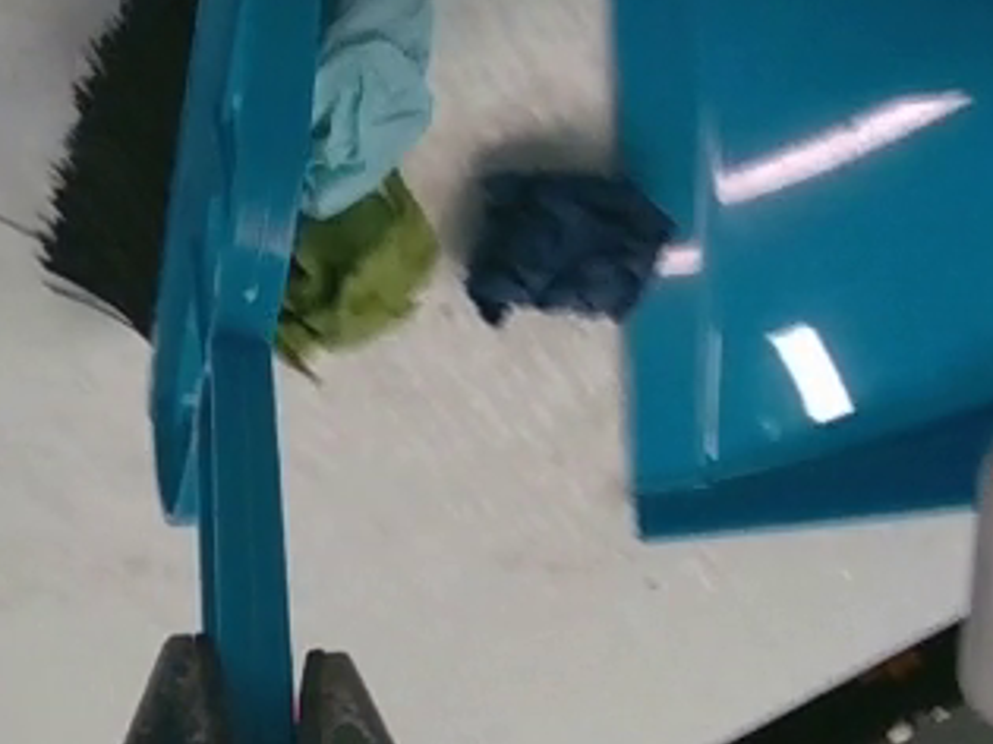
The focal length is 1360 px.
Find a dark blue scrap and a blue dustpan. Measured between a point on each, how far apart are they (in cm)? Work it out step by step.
Dark blue scrap: pixel (572, 234), depth ≈ 23.8 cm
Blue dustpan: pixel (972, 124), depth ≈ 24.7 cm
Difference in the image plane ≈ 7.9 cm
Depth difference = 24.7 − 23.8 = 0.9 cm
Distance = √(difference in the image plane² + depth difference²) = √(7.9² + 0.9²) = 8.0 cm
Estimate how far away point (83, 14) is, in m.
0.213
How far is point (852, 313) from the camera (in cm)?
27.0
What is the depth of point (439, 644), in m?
0.313
